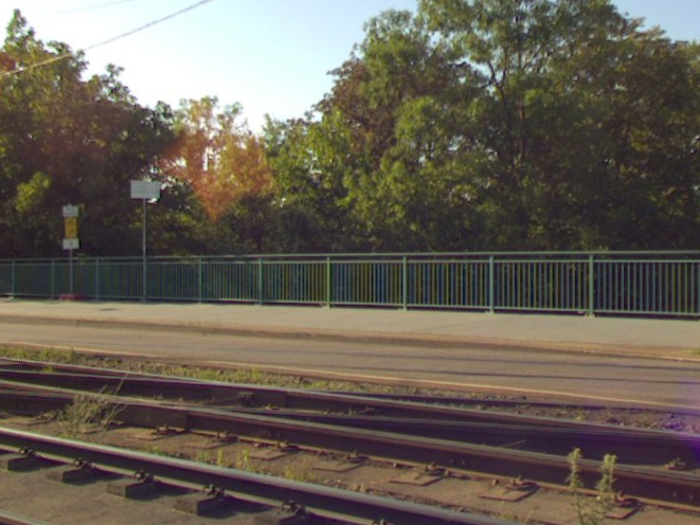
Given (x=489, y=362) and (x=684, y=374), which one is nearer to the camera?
(x=684, y=374)

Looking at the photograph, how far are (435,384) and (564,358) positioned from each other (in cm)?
381

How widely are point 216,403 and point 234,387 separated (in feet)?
1.55

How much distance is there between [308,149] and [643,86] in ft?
46.5

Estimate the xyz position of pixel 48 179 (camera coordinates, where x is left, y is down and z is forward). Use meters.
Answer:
(9.96, -2.68, 34.62)

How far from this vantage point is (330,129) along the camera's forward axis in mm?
41631

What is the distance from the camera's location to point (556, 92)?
129 ft

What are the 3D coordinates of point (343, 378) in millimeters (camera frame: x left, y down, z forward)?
(72, 1203, 11334)

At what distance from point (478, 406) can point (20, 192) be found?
27275 millimetres

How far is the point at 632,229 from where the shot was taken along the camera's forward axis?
134 ft

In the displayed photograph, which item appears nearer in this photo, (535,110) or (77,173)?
(77,173)

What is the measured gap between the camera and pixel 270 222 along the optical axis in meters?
38.3

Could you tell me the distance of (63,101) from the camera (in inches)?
1451

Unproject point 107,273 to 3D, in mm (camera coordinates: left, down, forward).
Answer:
(8026, 358, 34851)

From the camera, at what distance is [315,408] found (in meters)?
9.99

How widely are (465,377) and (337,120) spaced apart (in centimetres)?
3028

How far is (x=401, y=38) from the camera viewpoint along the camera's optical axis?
140 feet

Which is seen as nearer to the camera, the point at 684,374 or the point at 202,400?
the point at 202,400

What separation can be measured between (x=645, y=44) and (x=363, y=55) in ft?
42.0

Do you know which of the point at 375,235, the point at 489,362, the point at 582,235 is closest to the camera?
the point at 489,362

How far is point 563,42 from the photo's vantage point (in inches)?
1616

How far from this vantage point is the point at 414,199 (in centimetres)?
3652

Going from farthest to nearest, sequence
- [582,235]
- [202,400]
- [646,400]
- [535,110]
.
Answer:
[535,110] → [582,235] → [202,400] → [646,400]
